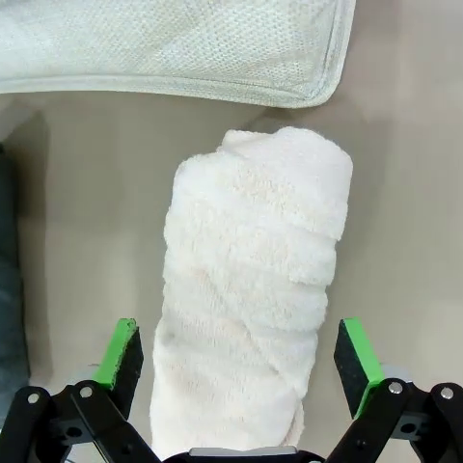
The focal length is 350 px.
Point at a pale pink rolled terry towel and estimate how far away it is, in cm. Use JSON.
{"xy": [256, 280], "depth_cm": 13.1}
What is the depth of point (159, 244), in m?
0.201
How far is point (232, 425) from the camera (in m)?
0.139
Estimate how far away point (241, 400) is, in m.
0.138
